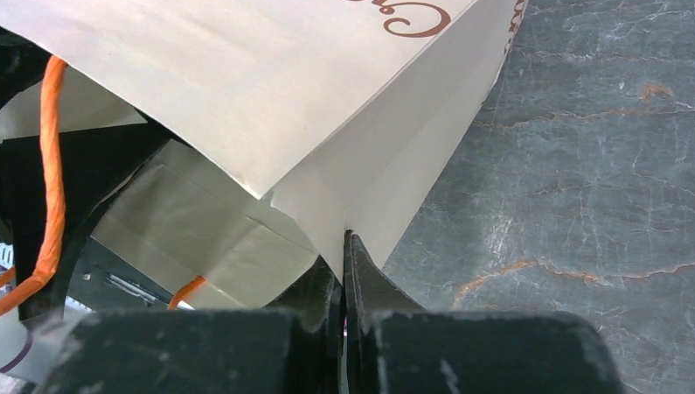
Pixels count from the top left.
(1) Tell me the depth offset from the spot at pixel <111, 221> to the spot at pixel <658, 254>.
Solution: ~3.1in
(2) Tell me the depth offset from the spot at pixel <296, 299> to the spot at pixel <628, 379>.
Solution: ~8.1in
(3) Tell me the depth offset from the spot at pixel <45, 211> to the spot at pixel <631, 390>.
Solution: ~4.5in
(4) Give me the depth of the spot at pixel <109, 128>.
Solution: ~8.3in
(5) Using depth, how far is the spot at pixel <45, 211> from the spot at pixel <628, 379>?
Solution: ~15.8in
